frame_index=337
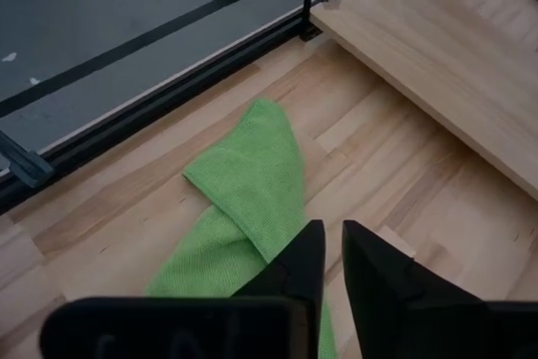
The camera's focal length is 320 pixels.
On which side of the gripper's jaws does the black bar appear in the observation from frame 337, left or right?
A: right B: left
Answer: B: left
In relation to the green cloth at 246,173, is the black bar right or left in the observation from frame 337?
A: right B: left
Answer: B: left
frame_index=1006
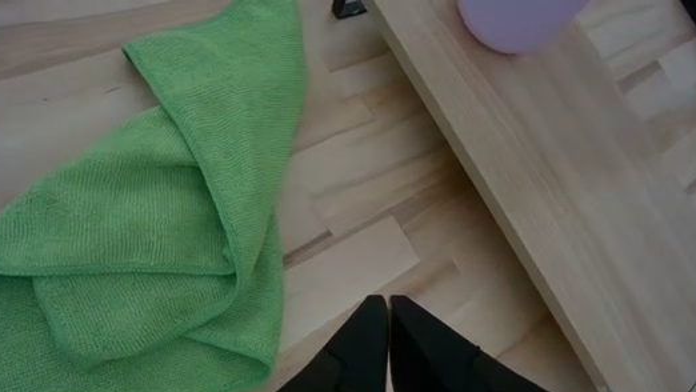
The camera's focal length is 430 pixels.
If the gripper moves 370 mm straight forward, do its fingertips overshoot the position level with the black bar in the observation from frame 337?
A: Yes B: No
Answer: A: Yes
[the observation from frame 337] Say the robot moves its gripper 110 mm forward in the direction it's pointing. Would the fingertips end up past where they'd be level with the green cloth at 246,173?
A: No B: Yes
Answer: A: No
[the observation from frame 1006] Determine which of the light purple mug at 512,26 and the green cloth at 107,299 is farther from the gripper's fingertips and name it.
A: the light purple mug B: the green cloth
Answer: A: the light purple mug
